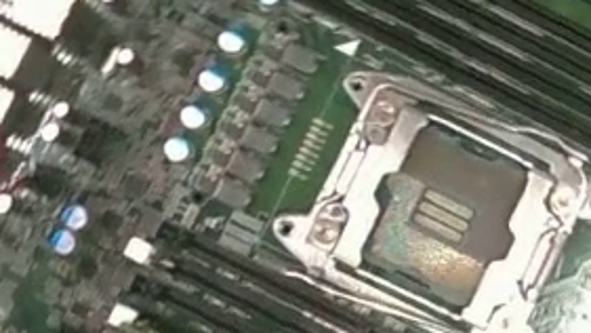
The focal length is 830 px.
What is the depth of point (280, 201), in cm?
29.1
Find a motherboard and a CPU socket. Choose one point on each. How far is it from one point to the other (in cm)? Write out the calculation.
Motherboard: pixel (354, 220), depth ≈ 28.5 cm
CPU socket: pixel (438, 222), depth ≈ 29.1 cm
Offset across the image ≈ 2.9 cm
Depth offset = 29.1 - 28.5 = 0.6 cm
Distance = √(offset across the image² + depth offset²) = √(2.9² + 0.6²) = 3.0 cm
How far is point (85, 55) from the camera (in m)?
0.289
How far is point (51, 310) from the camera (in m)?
0.288
